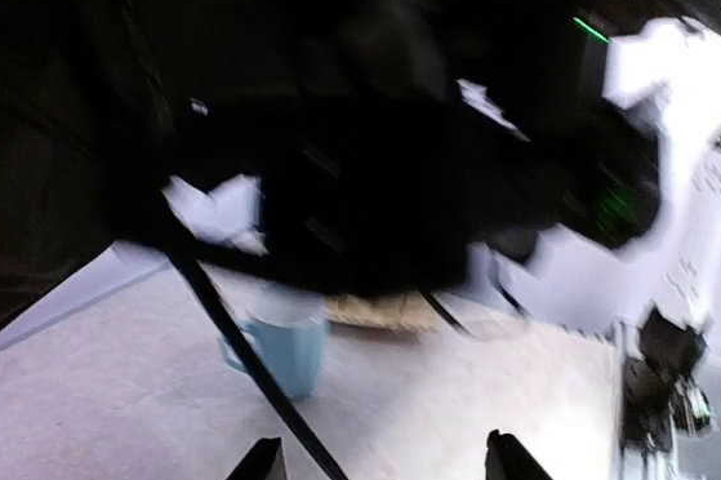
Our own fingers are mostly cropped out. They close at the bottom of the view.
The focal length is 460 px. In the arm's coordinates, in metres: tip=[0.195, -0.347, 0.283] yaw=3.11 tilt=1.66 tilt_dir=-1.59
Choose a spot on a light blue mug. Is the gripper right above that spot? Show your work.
Light blue mug: pixel (283, 354)
Spot straight below the gripper: below the image
Gap right in the image ≈ -0.082 m
Gap up in the image ≈ 0.297 m
Image right, in the arm's axes = (cos(yaw), sin(yaw)) = (cos(3.11), sin(3.11)) = (-1.000, 0.032)
Image up, in the arm's axes = (-sin(yaw), cos(yaw)) = (-0.032, -1.000)
Move = gap right × image right + gap up × image up = -0.082 × (-1.000, 0.032) + 0.297 × (-0.032, -1.000) = (0.072, -0.300) m
Goal = tip + move = (0.195, -0.347) + (0.072, -0.300) = (0.267, -0.647) m
Length of the move = √(0.072² + (-0.300)²) = 0.309 m
Lined up (within 0.02 m)? 0.309 ≥ 0.02, so no
